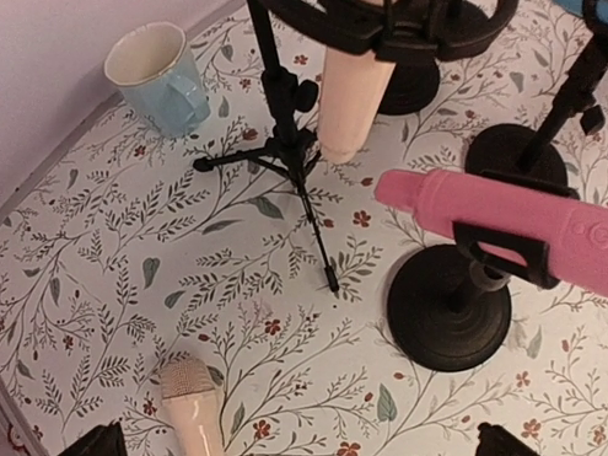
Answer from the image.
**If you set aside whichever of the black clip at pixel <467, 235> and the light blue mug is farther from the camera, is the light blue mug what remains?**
No

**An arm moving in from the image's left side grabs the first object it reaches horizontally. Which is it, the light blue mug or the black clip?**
The light blue mug

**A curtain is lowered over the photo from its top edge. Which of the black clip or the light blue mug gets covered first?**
The light blue mug

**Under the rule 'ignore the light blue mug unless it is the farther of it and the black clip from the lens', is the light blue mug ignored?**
No

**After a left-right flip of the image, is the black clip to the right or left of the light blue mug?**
Left

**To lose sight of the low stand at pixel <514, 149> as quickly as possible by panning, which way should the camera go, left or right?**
Left

